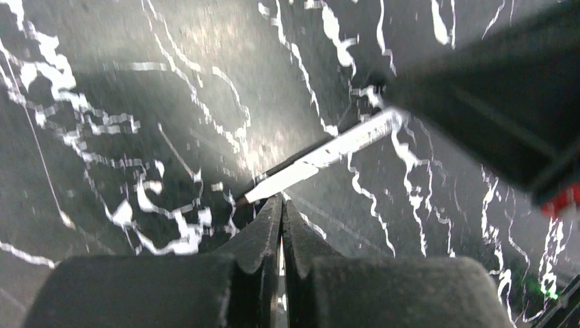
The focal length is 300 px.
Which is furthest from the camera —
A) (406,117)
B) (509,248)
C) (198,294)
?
(509,248)

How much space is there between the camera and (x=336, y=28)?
0.14m

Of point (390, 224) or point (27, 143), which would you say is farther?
point (390, 224)

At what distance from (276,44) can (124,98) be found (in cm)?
6.8

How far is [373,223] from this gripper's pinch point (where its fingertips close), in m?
0.07

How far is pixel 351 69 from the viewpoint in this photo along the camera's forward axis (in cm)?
15.3

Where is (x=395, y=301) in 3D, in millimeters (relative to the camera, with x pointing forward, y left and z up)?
(31, -12, -14)

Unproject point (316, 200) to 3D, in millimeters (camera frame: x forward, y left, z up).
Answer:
(161, -17, -18)

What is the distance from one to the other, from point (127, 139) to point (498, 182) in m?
0.26

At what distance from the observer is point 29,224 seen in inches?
4.29

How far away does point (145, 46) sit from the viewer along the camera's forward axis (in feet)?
0.37

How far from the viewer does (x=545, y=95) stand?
10.2cm

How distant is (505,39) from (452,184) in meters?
0.13

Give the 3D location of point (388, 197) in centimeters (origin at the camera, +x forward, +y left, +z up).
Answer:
(18.3, -6.5, -1.9)

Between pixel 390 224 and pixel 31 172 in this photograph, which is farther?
pixel 390 224

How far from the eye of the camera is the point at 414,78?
0.13 metres

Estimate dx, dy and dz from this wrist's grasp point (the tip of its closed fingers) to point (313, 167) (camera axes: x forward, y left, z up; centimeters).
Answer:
(0.5, -1.7, 1.8)

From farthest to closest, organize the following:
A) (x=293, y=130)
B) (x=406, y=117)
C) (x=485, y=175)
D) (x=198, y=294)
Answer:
(x=485, y=175)
(x=406, y=117)
(x=293, y=130)
(x=198, y=294)

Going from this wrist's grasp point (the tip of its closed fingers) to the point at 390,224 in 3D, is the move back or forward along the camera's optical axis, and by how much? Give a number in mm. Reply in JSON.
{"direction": "forward", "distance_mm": 40}

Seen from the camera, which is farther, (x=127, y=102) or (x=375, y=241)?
(x=375, y=241)

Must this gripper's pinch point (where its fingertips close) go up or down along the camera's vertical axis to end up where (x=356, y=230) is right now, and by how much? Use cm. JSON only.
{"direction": "down", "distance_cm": 2.0}

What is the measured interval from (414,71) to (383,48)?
0.03 m

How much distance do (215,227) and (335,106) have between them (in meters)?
0.09

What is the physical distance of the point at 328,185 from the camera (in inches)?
6.40

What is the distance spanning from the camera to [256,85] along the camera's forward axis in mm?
134

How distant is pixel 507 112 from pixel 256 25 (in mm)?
108

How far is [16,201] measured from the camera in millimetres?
106
